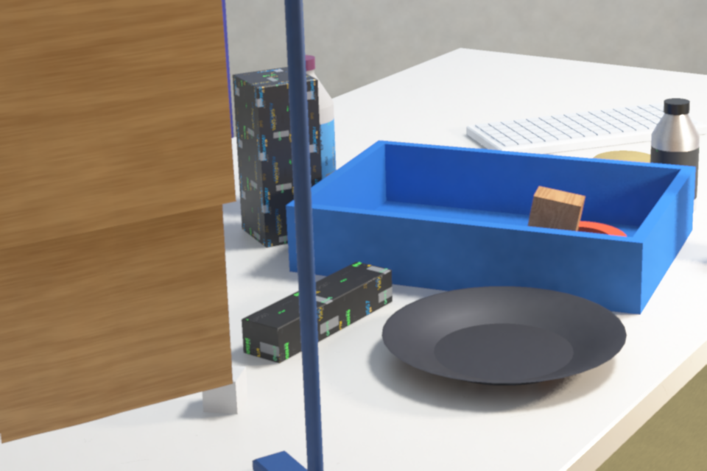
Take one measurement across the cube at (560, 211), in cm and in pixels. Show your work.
True size ≈ 5.1 cm
Edges: (532, 206), (580, 216)
Apparent size = √((580 - 532)² + (216 - 206)²) = 49 px
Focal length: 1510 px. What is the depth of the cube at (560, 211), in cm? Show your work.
Depth = focal length × true size / apparent size = 1510 × 5.1 / 49 = 157.2 cm
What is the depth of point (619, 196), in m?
1.709
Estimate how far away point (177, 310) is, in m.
1.049
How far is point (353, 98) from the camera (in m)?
2.314
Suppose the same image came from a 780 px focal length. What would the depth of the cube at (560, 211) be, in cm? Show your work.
Depth = focal length × true size / apparent size = 780 × 5.1 / 49 = 81.2 cm
